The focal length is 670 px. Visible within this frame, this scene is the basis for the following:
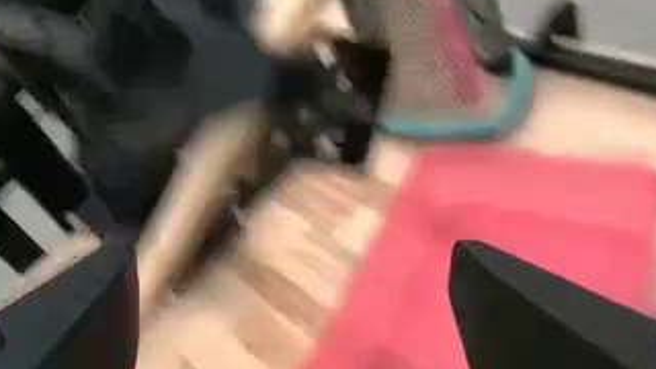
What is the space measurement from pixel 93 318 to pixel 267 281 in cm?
57.2

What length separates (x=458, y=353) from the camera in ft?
1.736

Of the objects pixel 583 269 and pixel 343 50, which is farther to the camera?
pixel 583 269

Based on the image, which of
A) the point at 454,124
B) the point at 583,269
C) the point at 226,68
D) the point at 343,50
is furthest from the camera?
the point at 454,124

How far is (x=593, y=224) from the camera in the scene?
565mm

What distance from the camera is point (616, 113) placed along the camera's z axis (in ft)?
2.077

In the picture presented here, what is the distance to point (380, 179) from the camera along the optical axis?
68.1 cm

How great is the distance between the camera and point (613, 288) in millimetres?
524

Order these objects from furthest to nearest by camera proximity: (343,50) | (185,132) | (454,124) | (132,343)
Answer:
(454,124) → (343,50) → (185,132) → (132,343)

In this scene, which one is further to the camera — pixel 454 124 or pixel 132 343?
pixel 454 124

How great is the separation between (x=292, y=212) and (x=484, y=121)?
20.9cm

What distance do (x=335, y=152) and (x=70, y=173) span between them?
74.0cm

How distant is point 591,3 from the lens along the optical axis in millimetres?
2392

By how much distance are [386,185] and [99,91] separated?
1.569 ft

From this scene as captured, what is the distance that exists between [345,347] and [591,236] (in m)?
0.214

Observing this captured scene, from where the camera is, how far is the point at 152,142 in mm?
214

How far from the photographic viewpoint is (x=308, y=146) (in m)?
0.287

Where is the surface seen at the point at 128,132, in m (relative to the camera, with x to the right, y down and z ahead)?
(-0.066, -0.017, 0.213)

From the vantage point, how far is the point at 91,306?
76 millimetres

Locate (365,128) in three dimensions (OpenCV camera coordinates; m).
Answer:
(0.015, -0.024, 0.288)

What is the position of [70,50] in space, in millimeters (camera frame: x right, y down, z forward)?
(-87, -45, 214)

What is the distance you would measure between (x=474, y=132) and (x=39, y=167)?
59.6cm

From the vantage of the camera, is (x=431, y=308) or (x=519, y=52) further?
(x=519, y=52)
